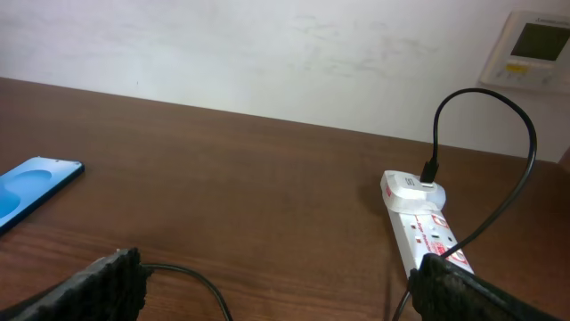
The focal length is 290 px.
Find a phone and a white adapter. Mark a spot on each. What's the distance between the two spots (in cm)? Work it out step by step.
Phone: at (34, 181), depth ~ 35.0 cm
White adapter: at (414, 200), depth ~ 34.6 cm
Offset in the image plane ~ 46.2 cm
Depth offset = 35.0 - 34.6 = 0.4 cm
Straight-line distance = sqrt(offset in the image plane**2 + depth offset**2) = sqrt(46.2**2 + 0.4**2) = 46.2 cm
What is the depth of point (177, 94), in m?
0.621
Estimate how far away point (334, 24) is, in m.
0.527
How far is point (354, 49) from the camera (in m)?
0.545
